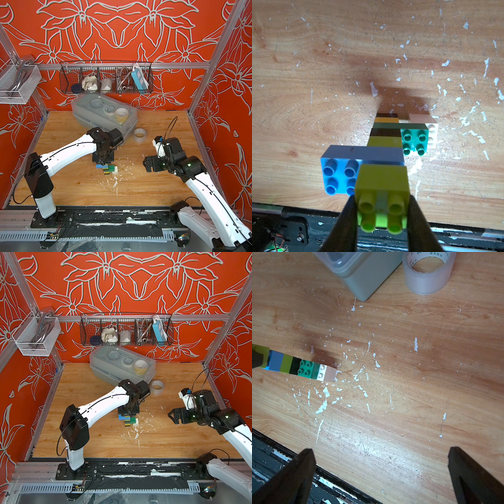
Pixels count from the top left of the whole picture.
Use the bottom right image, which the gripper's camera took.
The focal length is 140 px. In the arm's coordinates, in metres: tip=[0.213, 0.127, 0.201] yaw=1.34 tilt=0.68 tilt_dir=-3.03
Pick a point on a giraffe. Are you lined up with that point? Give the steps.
Giraffe: pixel (297, 365)
Where the gripper would land if it went straight down: (407, 420)
Gap right in the image ~ -0.204 m
Gap up in the image ~ 0.096 m
Image right, in the arm's axes = (cos(yaw), sin(yaw)) = (cos(1.34), sin(1.34)) = (0.229, 0.973)
Image up, in the arm's axes = (-sin(yaw), cos(yaw)) = (-0.973, 0.229)
Move = gap right * image right + gap up * image up = -0.204 * (0.229, 0.973) + 0.096 * (-0.973, 0.229) = (-0.140, -0.177) m
Target = tip + move = (0.213, 0.127) + (-0.140, -0.177) = (0.073, -0.050) m
Length of the move = sqrt((-0.140)**2 + (-0.177)**2) = 0.226 m
Lined up (within 0.02 m)? 0.226 >= 0.02, so no
